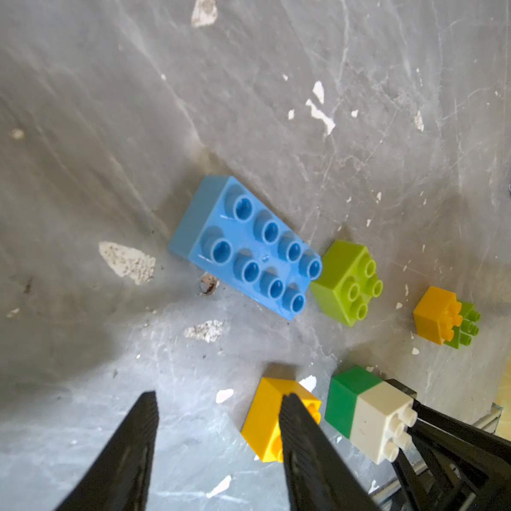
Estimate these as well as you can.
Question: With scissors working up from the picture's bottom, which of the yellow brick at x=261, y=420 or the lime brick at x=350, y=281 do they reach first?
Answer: the yellow brick

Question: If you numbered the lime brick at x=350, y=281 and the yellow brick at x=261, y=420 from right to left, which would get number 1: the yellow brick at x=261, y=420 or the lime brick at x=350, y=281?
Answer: the lime brick

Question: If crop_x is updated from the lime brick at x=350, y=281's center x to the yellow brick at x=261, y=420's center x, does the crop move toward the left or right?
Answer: left

